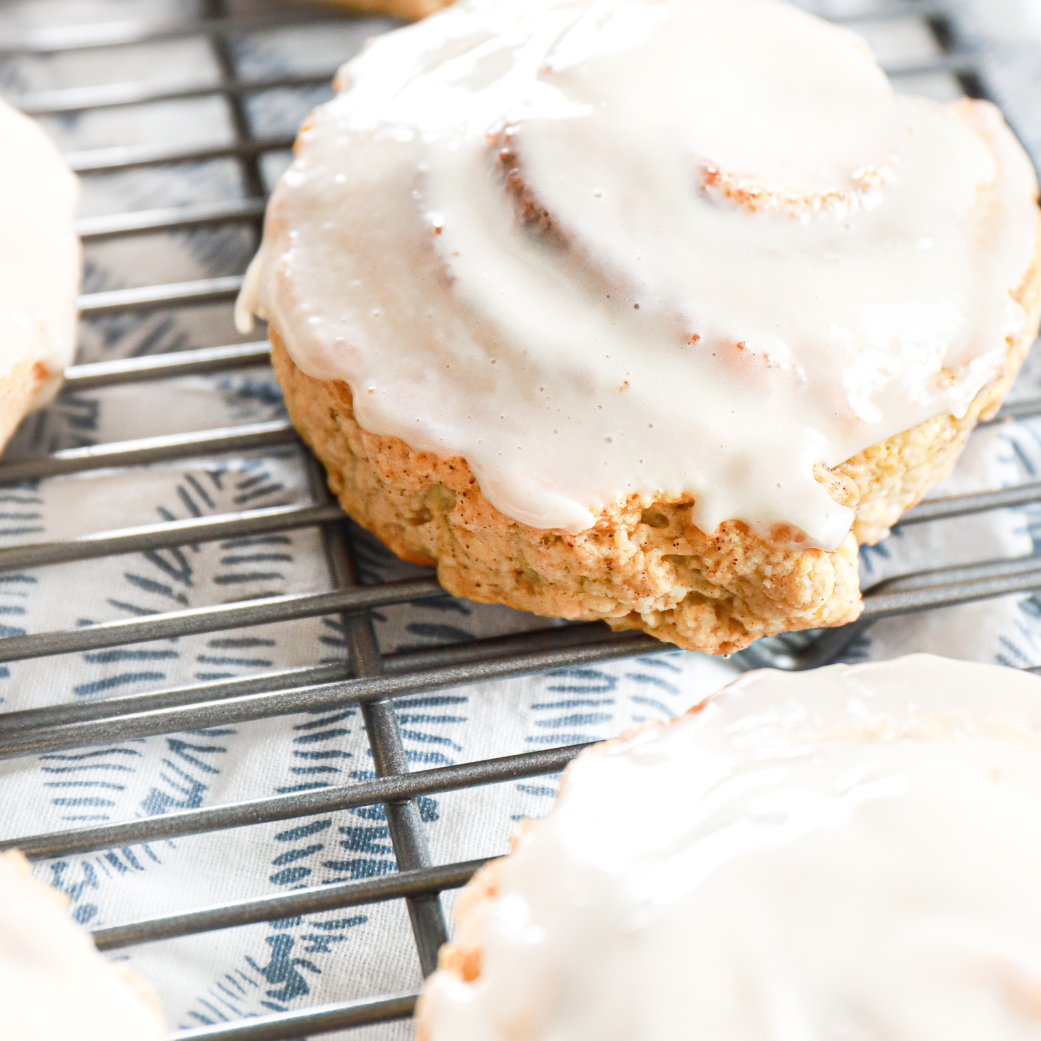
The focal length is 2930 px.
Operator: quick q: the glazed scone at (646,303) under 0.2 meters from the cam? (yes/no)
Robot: No.
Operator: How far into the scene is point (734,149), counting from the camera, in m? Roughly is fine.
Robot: 0.34 meters.
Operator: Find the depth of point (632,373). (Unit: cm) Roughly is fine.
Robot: 32 centimeters.
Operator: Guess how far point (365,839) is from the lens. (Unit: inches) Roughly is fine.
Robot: 13 inches.
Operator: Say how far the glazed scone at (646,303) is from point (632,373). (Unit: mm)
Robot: 8 millimeters.
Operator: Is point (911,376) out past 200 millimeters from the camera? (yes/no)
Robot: Yes.
